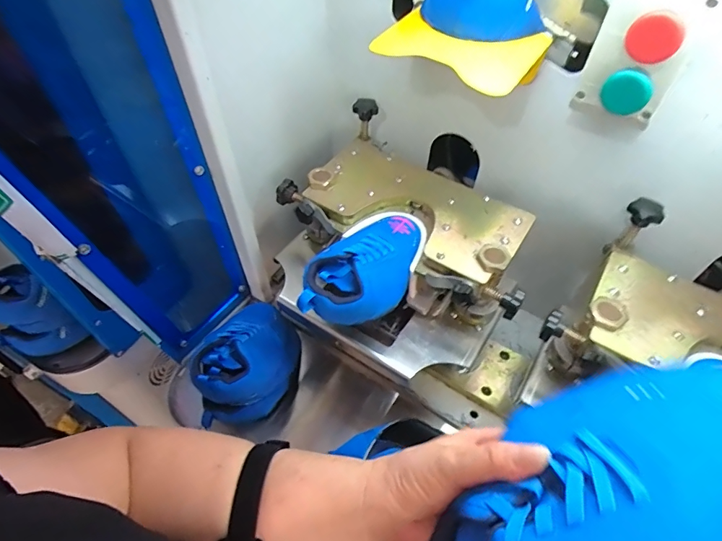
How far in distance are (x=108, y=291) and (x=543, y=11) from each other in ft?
1.842

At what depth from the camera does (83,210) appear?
2.750ft

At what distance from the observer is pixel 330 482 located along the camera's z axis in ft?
0.981

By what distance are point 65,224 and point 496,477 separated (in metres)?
0.425

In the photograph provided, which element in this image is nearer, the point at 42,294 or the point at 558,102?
the point at 558,102

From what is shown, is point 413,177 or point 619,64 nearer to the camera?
point 619,64

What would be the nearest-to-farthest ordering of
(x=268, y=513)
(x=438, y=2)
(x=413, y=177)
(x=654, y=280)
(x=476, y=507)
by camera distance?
(x=476, y=507) → (x=268, y=513) → (x=438, y=2) → (x=654, y=280) → (x=413, y=177)

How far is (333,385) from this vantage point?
783mm

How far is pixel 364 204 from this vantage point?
56.4 cm

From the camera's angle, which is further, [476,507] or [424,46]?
[424,46]

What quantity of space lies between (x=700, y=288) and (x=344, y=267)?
401mm

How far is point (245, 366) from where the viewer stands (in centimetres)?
54.1

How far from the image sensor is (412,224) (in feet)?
1.788

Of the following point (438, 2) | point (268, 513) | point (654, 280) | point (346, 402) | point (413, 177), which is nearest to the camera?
point (268, 513)

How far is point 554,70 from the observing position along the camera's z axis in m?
0.468

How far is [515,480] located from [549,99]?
0.424m

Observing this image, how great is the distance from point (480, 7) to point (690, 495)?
408mm

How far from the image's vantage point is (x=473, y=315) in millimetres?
550

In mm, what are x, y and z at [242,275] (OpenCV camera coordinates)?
(-190, 9, 681)

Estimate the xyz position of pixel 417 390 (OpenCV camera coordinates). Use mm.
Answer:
(89, 189, 670)

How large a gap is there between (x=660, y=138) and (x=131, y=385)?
0.879 meters

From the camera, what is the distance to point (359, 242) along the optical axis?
51.3 cm

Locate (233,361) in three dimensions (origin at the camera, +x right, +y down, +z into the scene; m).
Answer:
(-0.165, 0.117, 0.552)
